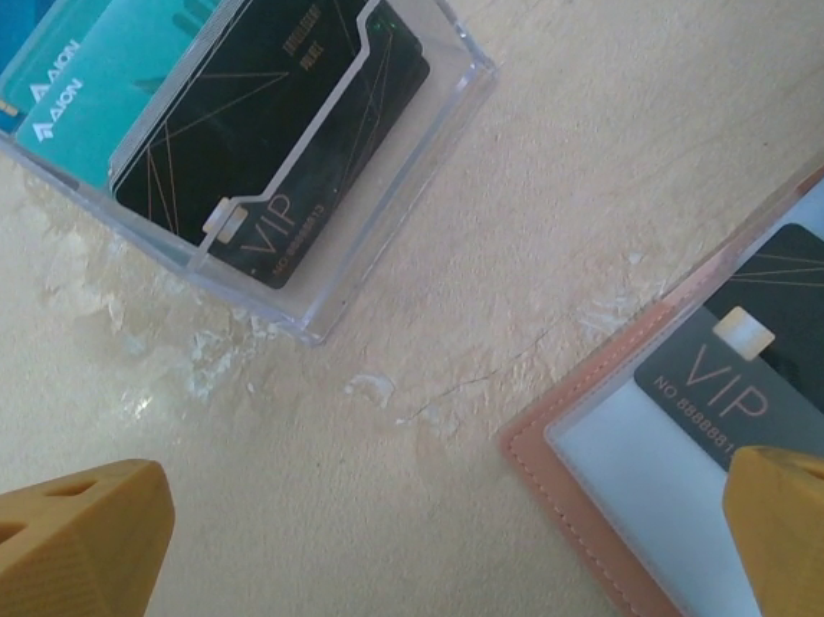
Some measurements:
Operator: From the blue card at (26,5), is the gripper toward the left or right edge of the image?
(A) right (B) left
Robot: (A) right
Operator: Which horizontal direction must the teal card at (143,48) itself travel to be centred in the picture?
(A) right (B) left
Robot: (A) right
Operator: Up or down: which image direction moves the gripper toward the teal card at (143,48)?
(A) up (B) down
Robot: (A) up
